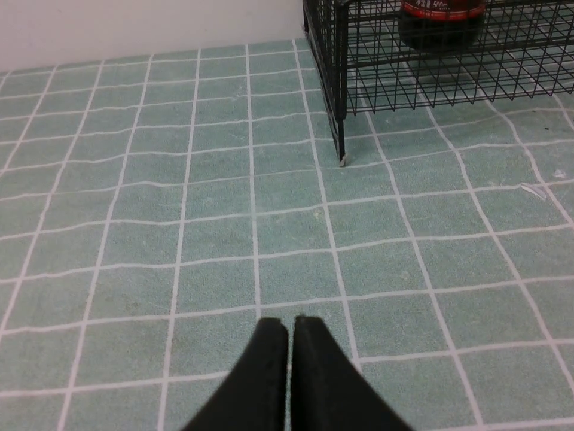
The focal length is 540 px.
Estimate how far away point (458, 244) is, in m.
0.323
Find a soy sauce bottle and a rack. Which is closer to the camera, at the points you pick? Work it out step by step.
Soy sauce bottle: pixel (441, 23), depth ≈ 41.3 cm
Rack: pixel (553, 46), depth ≈ 48.7 cm
Comparison: 41.3 < 48.7
Answer: soy sauce bottle
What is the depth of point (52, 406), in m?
0.257
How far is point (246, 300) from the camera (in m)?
0.298
